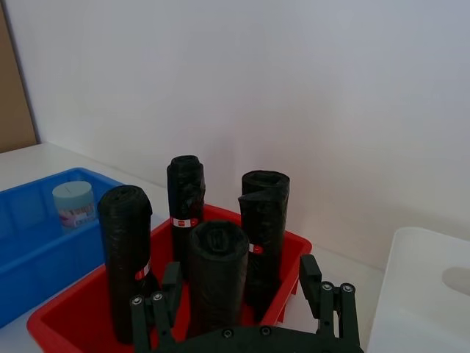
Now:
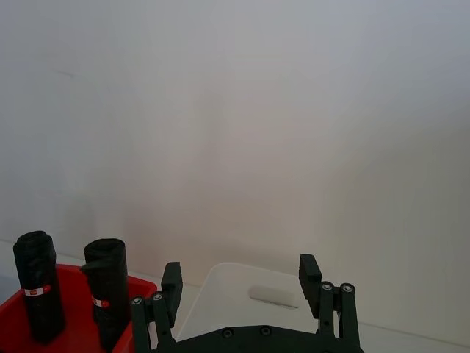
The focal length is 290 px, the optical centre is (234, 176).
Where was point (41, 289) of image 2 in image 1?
[189, 221]
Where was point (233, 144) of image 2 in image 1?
[444, 61]
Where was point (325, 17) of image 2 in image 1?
out of view
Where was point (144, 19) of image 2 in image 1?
out of view
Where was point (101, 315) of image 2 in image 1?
[251, 263]
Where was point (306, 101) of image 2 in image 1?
out of view
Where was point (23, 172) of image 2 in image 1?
[171, 110]
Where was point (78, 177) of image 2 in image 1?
[224, 115]
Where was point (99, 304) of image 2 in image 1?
[251, 249]
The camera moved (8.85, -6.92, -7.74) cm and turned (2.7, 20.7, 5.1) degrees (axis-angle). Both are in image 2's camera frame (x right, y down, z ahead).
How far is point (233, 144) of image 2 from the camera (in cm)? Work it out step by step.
Same point in image 1: (444, 61)
Lens distortion: small
Without the rotation = (444, 61) rotated by (-2.7, -20.7, -5.1) degrees = (303, 82)
Disparity in x = 303 − 233 = 70 px
Pixels from centre = 303 − 234 = 69 px
Depth = (focal length × move right − pixels from centre × move ahead) ÷ disparity = (290 × 8.85 − 69 × (-7.74)) ÷ 70 = (2566.5 − (-534.06)) ÷ 70 = 3100.56 ÷ 70 = 44.3 cm
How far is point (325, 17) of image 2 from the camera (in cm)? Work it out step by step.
Same point in image 1: out of view, so can't triangulate
Depth by eye ≈ 35.5 cm
